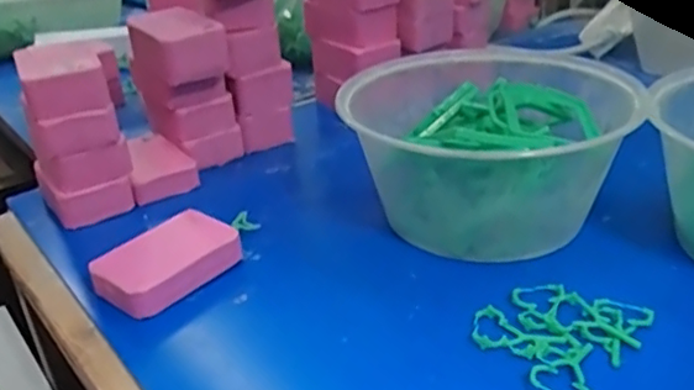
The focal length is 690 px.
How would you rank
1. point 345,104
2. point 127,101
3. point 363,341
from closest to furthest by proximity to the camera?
point 363,341 → point 345,104 → point 127,101

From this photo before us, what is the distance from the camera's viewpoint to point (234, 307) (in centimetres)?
34.8

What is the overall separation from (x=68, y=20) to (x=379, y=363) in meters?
0.68

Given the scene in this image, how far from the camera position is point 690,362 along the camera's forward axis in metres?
0.29

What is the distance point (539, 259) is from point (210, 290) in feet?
0.58

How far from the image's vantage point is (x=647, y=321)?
0.32 m

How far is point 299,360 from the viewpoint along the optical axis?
31.1 cm

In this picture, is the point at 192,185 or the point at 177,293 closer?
the point at 177,293

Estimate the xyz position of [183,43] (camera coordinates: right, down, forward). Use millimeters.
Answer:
(-102, -94, 427)

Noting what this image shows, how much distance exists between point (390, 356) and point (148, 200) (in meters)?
0.22

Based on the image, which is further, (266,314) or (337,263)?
(337,263)

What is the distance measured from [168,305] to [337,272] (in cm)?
9.1

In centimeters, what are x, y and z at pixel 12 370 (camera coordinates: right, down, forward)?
(-26.6, 14.0, 54.7)

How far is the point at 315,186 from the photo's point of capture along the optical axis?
471 millimetres

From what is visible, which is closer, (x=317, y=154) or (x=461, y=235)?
(x=461, y=235)

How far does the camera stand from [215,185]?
47.3cm

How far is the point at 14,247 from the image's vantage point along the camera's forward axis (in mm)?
423

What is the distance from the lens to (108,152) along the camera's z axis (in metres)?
0.42

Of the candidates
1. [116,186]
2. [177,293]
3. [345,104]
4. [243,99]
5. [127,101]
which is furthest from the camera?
[127,101]

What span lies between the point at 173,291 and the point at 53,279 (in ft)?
0.27

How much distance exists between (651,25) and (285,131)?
0.34 m

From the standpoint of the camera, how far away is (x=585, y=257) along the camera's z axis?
0.37m

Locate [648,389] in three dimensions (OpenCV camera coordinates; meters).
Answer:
(0.124, 0.080, 0.282)
